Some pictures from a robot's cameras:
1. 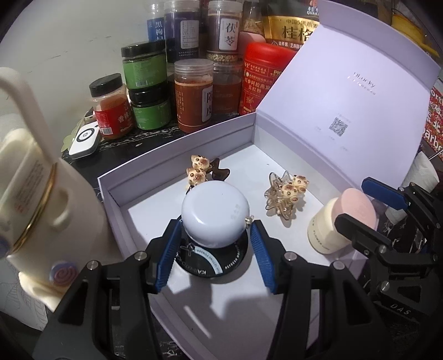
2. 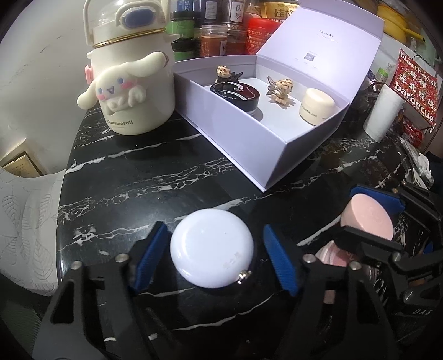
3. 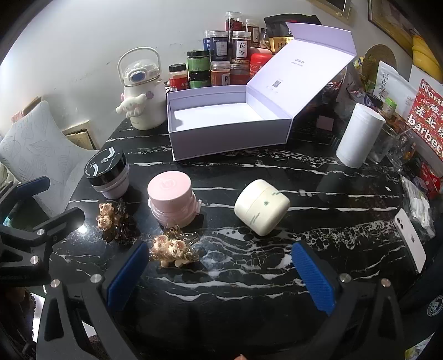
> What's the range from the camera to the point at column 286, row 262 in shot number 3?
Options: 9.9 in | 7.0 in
7.0 in
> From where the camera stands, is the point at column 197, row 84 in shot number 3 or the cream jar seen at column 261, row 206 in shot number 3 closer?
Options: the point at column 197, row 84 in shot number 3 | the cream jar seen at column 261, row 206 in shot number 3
the cream jar seen at column 261, row 206 in shot number 3
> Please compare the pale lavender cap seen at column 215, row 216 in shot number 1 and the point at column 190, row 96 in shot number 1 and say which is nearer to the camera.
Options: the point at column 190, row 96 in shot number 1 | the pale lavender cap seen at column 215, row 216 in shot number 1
the pale lavender cap seen at column 215, row 216 in shot number 1
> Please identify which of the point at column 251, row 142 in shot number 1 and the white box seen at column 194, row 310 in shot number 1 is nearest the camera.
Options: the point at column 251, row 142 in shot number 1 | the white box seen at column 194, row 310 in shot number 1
the white box seen at column 194, row 310 in shot number 1
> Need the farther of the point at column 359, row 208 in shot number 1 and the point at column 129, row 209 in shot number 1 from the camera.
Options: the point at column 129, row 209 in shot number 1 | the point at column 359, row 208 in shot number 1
the point at column 129, row 209 in shot number 1
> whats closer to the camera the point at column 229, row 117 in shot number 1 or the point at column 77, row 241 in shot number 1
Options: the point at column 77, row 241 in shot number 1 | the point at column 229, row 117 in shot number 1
the point at column 77, row 241 in shot number 1
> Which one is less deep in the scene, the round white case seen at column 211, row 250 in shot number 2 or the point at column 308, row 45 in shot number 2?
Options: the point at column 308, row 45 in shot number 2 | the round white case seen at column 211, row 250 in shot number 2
the round white case seen at column 211, row 250 in shot number 2
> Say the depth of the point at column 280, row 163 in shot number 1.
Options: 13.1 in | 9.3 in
9.3 in
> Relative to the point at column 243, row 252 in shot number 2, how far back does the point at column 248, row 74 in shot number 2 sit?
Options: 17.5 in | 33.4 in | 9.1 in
9.1 in
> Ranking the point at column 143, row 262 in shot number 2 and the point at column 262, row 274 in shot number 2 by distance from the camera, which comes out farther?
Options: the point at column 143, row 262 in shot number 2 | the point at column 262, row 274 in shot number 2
the point at column 262, row 274 in shot number 2
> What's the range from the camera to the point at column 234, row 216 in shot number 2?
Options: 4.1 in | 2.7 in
4.1 in
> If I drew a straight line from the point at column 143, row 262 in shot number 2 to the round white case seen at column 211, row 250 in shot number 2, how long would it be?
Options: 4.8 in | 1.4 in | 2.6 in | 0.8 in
1.4 in
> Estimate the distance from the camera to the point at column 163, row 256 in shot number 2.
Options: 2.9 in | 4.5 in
4.5 in
